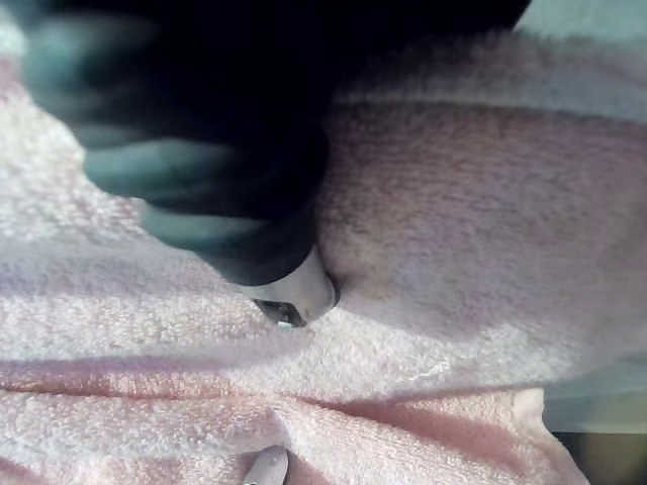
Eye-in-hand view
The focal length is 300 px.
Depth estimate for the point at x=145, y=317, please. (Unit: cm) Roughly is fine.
10 centimeters
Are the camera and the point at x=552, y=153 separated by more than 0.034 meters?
yes
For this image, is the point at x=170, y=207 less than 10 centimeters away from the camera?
yes
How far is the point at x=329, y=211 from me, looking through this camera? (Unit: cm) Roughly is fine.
8 centimeters
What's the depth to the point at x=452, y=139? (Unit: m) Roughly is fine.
0.08 meters
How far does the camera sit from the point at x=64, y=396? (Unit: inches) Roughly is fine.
5 inches
